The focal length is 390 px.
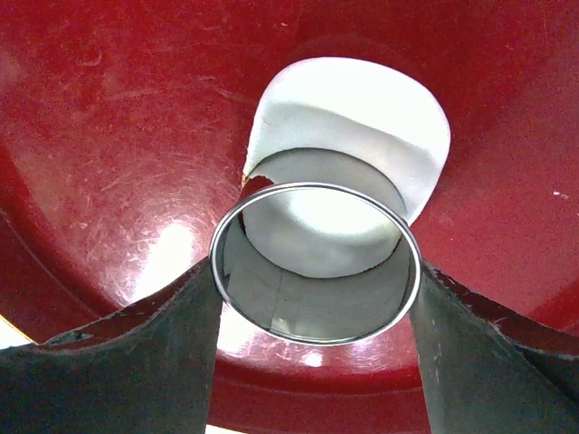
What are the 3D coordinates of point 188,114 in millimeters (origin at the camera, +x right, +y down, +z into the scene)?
(-36, -37, 142)

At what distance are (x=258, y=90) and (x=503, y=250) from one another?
121 millimetres

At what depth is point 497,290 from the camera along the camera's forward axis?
174 mm

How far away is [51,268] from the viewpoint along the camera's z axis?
0.19m

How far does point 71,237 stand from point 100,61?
84mm

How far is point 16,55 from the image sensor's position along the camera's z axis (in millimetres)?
137

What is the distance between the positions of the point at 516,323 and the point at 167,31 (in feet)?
0.42

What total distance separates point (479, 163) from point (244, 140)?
8.7 cm

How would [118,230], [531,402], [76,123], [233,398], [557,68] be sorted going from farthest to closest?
[233,398] > [118,230] > [76,123] > [557,68] > [531,402]

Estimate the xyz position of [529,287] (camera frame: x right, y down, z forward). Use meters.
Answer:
(0.111, 0.032, 0.170)

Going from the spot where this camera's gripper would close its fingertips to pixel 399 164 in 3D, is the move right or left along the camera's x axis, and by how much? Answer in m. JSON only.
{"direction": "right", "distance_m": 0.026}

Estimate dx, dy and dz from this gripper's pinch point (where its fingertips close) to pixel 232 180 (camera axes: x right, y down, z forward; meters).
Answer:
(-0.033, -0.032, 0.007)

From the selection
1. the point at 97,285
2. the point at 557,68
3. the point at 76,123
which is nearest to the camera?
the point at 557,68

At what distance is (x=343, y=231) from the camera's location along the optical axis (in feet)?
0.47

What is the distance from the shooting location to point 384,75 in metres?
0.12

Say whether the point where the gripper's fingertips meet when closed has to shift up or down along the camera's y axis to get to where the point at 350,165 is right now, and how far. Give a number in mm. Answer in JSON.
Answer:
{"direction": "up", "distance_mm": 35}

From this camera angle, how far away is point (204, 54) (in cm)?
13.0

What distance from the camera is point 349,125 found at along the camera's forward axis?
4.92 inches

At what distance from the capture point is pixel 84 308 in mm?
206

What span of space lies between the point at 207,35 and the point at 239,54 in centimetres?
1.1

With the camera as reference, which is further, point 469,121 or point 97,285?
point 97,285

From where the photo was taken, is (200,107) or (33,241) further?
(33,241)

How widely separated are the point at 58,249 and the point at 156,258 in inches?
1.77

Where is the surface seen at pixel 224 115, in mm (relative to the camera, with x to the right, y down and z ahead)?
(-23, -36, 141)

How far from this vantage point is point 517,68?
12.0cm

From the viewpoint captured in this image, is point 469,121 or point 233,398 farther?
point 233,398

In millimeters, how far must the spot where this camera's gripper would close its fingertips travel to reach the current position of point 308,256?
5
